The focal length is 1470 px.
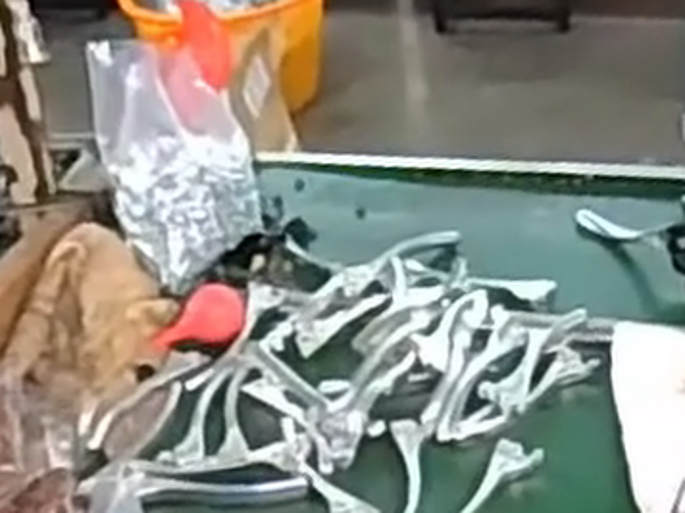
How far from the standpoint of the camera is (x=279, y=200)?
4.746 feet

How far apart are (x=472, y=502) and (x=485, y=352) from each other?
0.167 metres

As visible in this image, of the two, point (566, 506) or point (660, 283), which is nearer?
point (566, 506)

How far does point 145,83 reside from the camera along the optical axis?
131.5 centimetres

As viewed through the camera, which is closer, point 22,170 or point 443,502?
point 443,502

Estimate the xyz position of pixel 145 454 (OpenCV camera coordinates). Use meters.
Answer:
(-0.151, 0.152, 1.125)

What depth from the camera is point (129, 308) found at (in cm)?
123.1

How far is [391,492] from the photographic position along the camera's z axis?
1063mm

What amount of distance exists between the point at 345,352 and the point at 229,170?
0.753ft

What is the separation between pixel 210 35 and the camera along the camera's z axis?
1.948 metres

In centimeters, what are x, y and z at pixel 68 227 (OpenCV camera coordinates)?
(-23.7, -2.5, 127.8)

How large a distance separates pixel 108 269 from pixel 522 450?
398 mm

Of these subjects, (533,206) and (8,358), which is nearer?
(8,358)

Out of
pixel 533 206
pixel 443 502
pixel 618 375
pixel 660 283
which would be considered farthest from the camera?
pixel 533 206

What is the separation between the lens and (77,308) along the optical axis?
1.221m

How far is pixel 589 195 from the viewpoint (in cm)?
145.5

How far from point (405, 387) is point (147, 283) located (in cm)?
25.9

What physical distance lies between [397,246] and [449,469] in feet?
1.082

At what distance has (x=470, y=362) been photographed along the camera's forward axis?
1.152 m

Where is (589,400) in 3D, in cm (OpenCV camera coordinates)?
(19.1, 11.1, 112.6)

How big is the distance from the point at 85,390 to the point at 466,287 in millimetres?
327

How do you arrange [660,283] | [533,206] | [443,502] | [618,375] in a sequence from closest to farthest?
[443,502] → [618,375] → [660,283] → [533,206]

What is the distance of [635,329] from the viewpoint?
1.158m
